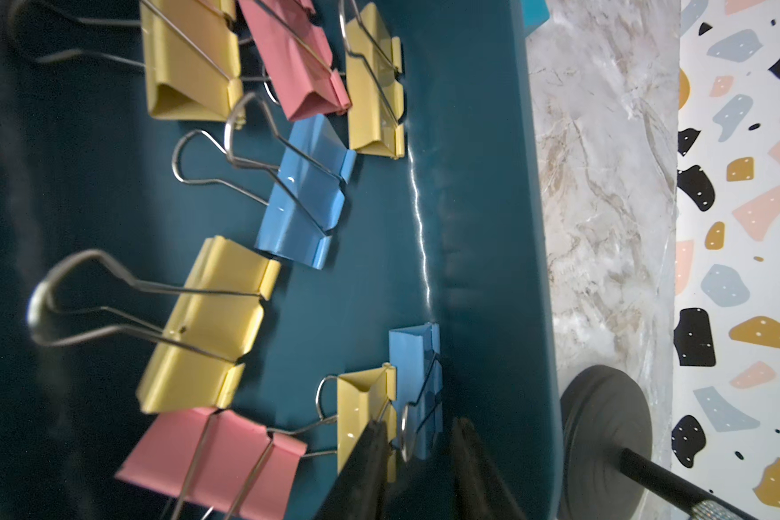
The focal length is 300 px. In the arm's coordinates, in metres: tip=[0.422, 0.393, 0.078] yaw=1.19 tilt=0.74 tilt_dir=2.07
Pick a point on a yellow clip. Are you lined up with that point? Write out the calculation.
Yellow clip: pixel (365, 401)
Where the gripper would land if it went straight down: (380, 399)
Error right in the image: about -0.008 m
Error up in the image: about 0.002 m
Image right, in the arm's axes = (cos(yaw), sin(yaw)) = (cos(1.19), sin(1.19)) = (0.372, 0.928)
Image up, in the arm's axes = (-sin(yaw), cos(yaw)) = (-0.928, 0.372)
Move = error right * image right + error up * image up = -0.008 * (0.372, 0.928) + 0.002 * (-0.928, 0.372) = (-0.005, -0.007) m
Goal = tip + move = (0.422, 0.393) + (-0.005, -0.007) = (0.417, 0.386) m
Distance to move = sqrt((-0.005)^2 + (-0.007)^2) = 0.009 m
Lined up (within 0.02 m)? 0.009 < 0.02, so yes
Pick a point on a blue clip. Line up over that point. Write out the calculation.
Blue clip: pixel (414, 363)
Where the gripper would land if it went straight down: (380, 399)
Error right in the image: about 0.017 m
Error up in the image: about 0.012 m
Image right, in the arm's axes = (cos(yaw), sin(yaw)) = (cos(1.19), sin(1.19)) = (0.372, 0.928)
Image up, in the arm's axes = (-sin(yaw), cos(yaw)) = (-0.928, 0.372)
Move = error right * image right + error up * image up = 0.017 * (0.372, 0.928) + 0.012 * (-0.928, 0.372) = (-0.005, 0.020) m
Goal = tip + move = (0.422, 0.393) + (-0.005, 0.020) = (0.417, 0.413) m
Distance to move = sqrt((-0.005)^2 + 0.020^2) = 0.021 m
Lined up before moving (within 0.02 m)? 0.021 >= 0.02, so no
